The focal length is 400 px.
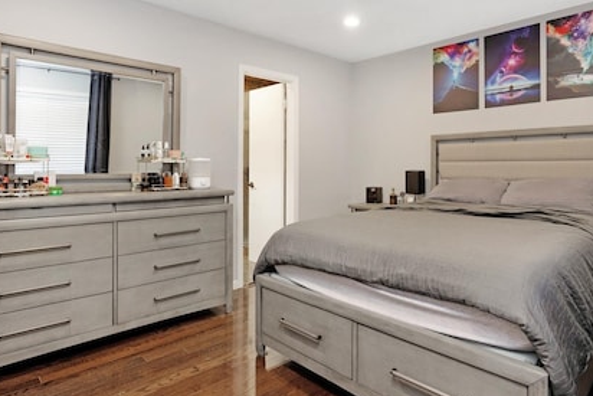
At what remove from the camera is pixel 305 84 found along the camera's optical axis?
4226 millimetres

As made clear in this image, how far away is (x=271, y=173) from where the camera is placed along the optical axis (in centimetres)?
449

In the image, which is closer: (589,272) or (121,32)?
(589,272)

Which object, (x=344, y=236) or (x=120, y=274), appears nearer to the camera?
(x=344, y=236)

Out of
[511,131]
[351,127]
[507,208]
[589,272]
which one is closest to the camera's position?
[589,272]

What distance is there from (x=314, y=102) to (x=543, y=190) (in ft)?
7.95

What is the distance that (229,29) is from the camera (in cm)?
355

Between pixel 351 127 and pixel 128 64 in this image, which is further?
pixel 351 127

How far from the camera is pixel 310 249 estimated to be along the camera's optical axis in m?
2.16

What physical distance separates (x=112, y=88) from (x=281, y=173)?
6.24 ft

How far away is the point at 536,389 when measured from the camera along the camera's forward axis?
133 centimetres

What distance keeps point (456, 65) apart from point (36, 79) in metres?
3.46

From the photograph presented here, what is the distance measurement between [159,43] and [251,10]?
2.57ft

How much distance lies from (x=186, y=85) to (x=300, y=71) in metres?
1.32

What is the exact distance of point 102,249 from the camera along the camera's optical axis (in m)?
2.58

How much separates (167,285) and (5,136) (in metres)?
1.36

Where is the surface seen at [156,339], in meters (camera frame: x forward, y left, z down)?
(2.82, 0.91, 0.91)

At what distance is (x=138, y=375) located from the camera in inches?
93.0

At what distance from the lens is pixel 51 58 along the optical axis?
8.84 feet

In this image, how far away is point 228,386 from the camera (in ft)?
7.27

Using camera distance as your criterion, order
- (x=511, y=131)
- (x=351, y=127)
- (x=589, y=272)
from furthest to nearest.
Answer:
(x=351, y=127), (x=511, y=131), (x=589, y=272)

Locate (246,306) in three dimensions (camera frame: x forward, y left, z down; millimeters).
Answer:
(3394, 389, 857)

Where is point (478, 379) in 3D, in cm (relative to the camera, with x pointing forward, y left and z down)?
(148, -67, 65)
